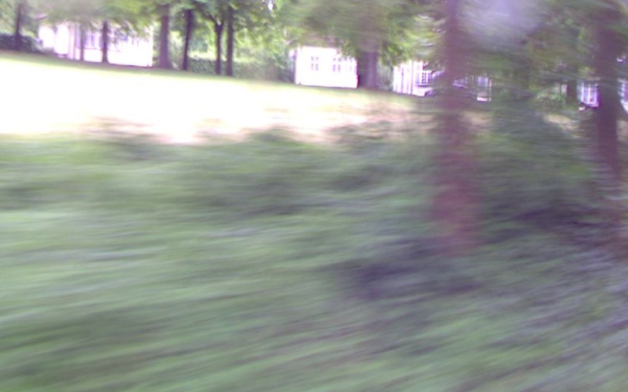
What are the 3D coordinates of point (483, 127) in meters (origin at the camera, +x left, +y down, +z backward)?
(-1.31, -0.53, -6.68)

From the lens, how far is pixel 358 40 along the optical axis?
42.6 feet

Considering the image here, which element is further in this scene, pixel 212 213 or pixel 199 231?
pixel 212 213

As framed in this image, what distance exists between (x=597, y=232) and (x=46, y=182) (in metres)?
5.19

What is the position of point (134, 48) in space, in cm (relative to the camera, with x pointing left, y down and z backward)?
(1506, -1191, -6628)

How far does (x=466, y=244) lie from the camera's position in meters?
6.81

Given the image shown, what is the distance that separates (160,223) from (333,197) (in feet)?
6.85

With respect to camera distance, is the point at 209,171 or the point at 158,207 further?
the point at 209,171

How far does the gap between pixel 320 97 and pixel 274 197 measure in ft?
58.0

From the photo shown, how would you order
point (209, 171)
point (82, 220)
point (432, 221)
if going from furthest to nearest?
point (209, 171) → point (432, 221) → point (82, 220)

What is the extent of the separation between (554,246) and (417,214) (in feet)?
5.25

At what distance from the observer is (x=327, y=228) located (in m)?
6.03

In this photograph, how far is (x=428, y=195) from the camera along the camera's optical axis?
6268 mm

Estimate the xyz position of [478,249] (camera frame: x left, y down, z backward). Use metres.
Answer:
(-1.32, 0.41, -7.03)

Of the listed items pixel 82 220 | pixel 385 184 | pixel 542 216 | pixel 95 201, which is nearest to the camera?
pixel 82 220

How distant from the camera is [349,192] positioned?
7120mm

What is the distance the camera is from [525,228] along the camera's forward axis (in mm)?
7800

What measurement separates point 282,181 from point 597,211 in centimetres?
320

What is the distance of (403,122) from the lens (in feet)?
22.7

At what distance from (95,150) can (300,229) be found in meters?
1.95

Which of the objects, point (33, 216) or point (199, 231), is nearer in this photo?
point (33, 216)

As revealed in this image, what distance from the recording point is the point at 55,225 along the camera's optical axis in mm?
4745

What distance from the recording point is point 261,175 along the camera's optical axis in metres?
6.64
